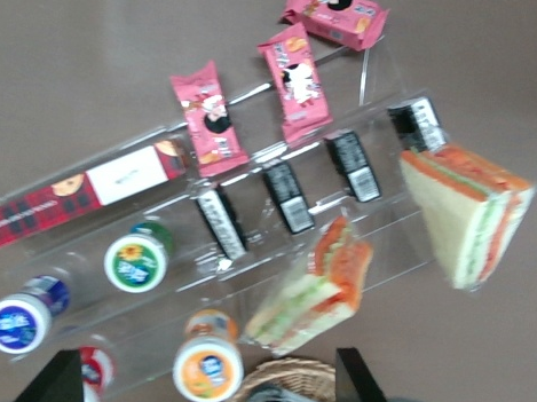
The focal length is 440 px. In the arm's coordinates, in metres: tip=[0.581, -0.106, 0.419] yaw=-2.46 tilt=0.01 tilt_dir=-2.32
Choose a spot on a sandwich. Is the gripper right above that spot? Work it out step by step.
Sandwich: at (318, 293)
Spot straight below the gripper: (228, 220)
Offset right in the image ≈ 0.071 m
Offset up in the image ≈ -0.041 m
Image right, in the arm's axes = (cos(yaw), sin(yaw)) = (cos(-2.46), sin(-2.46)) = (-0.777, -0.630)
Image up, in the arm's axes = (-sin(yaw), cos(yaw)) = (0.630, -0.777)
Move = offset right × image right + offset up × image up = 0.071 × (-0.777, -0.630) + (-0.041) × (0.630, -0.777) = (-0.081, -0.013) m
Goal = tip + move = (0.581, -0.106) + (-0.081, -0.013) = (0.500, -0.119) m
Distance to move = √((-0.081)² + (-0.013)²) = 0.082 m
Lined up (within 0.02 m)? 0.082 ≥ 0.02, so no
